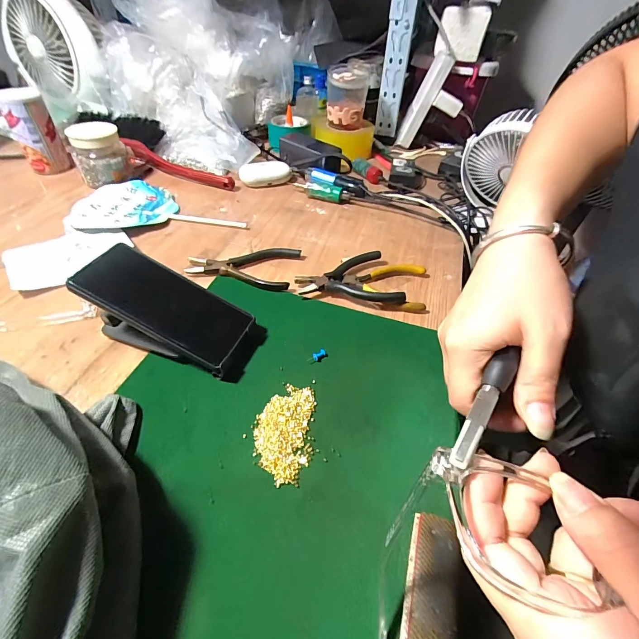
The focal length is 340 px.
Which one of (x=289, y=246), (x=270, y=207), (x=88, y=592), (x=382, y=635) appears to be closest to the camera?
(x=88, y=592)

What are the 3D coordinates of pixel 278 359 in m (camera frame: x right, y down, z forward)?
(-0.042, 0.041, 0.354)

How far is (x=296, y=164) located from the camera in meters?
0.642

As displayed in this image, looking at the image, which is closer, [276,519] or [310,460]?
[276,519]

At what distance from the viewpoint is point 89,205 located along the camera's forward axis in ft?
1.778

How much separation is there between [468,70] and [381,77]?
7.72 inches

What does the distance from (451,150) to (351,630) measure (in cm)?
85.0

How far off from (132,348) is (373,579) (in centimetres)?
30.2

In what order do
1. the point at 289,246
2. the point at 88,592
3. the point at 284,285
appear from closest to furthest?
the point at 88,592, the point at 284,285, the point at 289,246

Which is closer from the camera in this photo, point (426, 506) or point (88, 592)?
point (88, 592)

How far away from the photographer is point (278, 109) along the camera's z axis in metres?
0.784

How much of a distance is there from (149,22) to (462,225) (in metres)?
0.765

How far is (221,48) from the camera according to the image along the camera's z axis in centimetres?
74.0

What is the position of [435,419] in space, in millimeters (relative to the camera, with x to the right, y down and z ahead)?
(108, 93, 319)

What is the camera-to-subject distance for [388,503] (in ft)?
0.864

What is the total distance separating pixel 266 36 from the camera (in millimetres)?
744

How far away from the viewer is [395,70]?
709 mm

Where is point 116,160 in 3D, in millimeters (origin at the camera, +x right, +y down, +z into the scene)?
(-337, -263, 568)

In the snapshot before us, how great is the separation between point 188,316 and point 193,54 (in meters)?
0.662

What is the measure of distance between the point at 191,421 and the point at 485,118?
105.6 cm

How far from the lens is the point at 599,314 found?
194 millimetres

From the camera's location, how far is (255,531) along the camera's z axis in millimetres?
248

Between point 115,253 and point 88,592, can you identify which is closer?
point 88,592
